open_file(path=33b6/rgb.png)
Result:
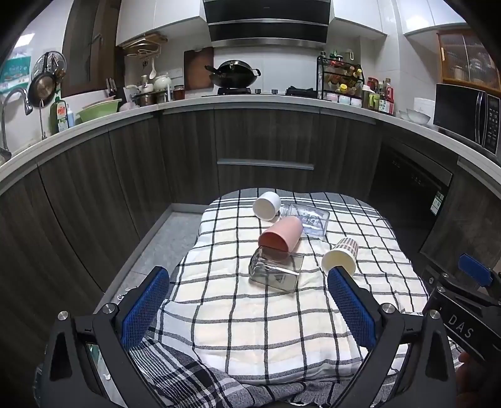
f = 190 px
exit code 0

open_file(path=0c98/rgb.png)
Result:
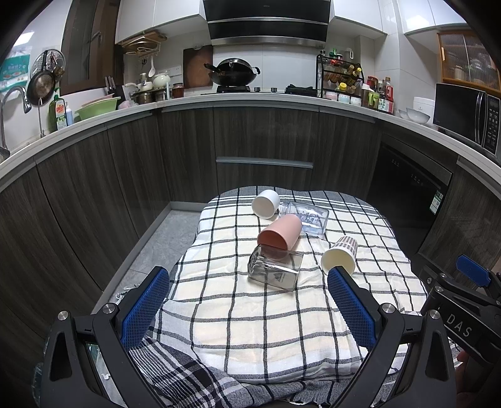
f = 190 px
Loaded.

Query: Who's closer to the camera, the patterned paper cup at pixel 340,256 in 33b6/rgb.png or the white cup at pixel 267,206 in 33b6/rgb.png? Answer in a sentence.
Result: When the patterned paper cup at pixel 340,256 in 33b6/rgb.png and the white cup at pixel 267,206 in 33b6/rgb.png are compared by distance to the camera, the closer is the patterned paper cup.
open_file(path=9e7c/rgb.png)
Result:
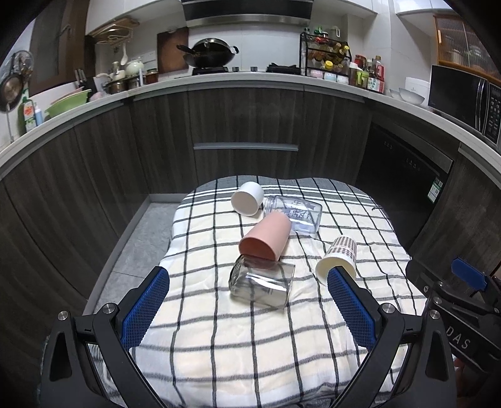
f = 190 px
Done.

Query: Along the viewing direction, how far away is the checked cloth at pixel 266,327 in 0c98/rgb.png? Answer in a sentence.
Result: Looking through the camera, the checked cloth at pixel 266,327 in 0c98/rgb.png is about 279 mm away.
